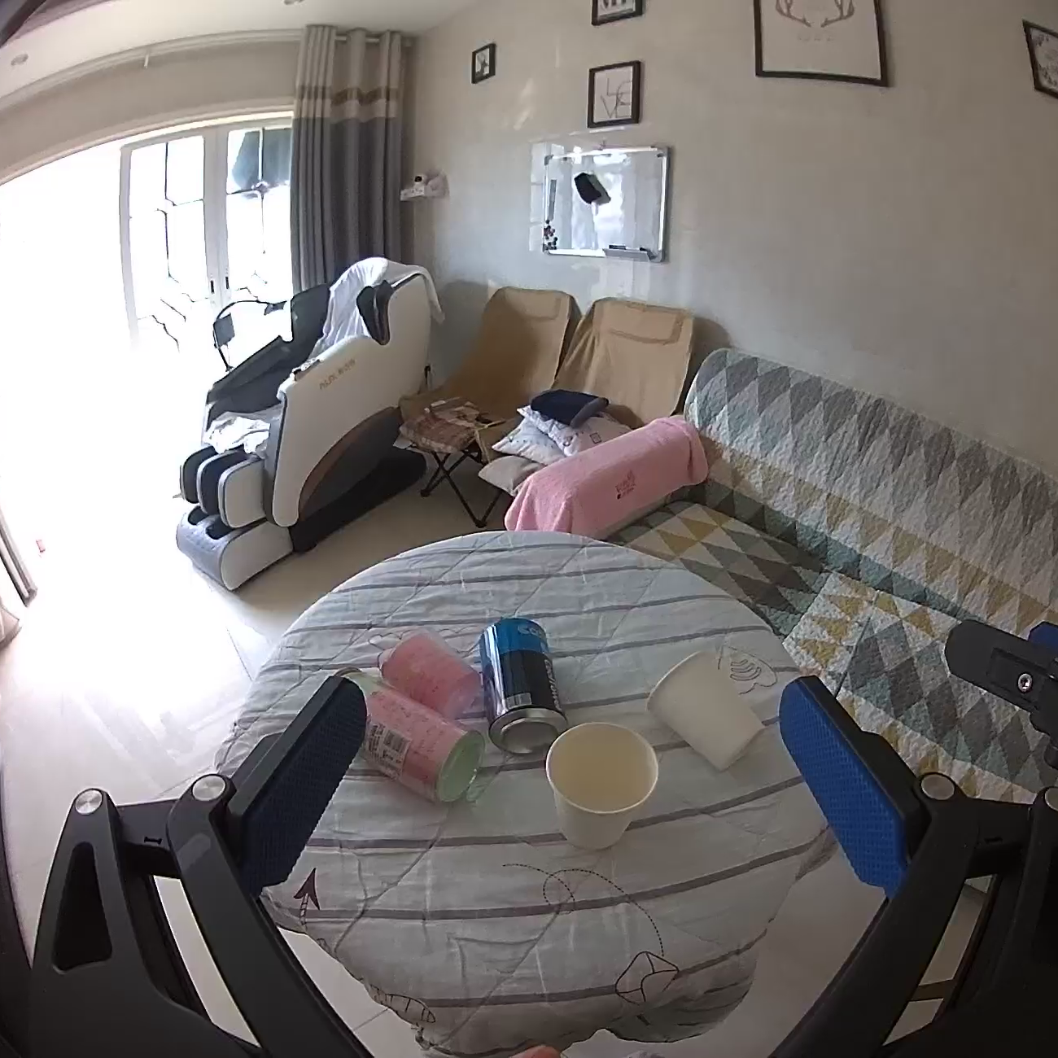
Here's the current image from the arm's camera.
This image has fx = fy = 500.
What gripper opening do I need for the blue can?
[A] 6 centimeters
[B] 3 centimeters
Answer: A
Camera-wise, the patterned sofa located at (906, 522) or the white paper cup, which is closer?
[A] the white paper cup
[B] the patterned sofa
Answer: A
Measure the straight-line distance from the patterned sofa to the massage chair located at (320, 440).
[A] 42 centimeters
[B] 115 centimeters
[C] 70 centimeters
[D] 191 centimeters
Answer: D
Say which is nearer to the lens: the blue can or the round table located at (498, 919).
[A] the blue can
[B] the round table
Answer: B
